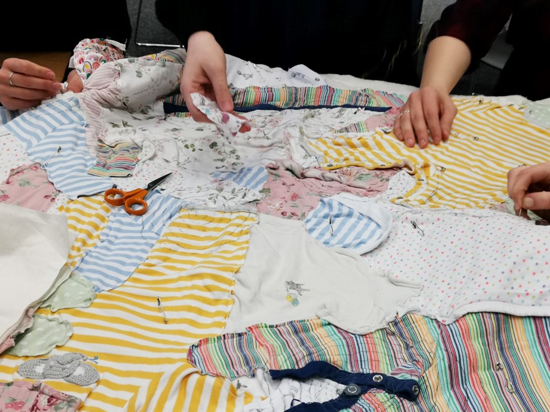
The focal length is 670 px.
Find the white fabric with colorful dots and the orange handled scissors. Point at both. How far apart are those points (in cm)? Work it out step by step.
White fabric with colorful dots: at (500, 264), depth ≈ 80.2 cm
Orange handled scissors: at (132, 196), depth ≈ 98.0 cm
Offset across the image ≈ 48.8 cm
Depth offset = 98.0 − 80.2 = 17.8 cm
Distance = √(offset across the image² + depth offset²) = √(48.8² + 17.8²) = 51.9 cm
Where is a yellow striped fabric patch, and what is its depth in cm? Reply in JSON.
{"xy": [478, 156], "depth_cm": 111.8}
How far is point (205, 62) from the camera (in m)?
1.110
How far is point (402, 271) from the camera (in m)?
0.880
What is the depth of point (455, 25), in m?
1.326
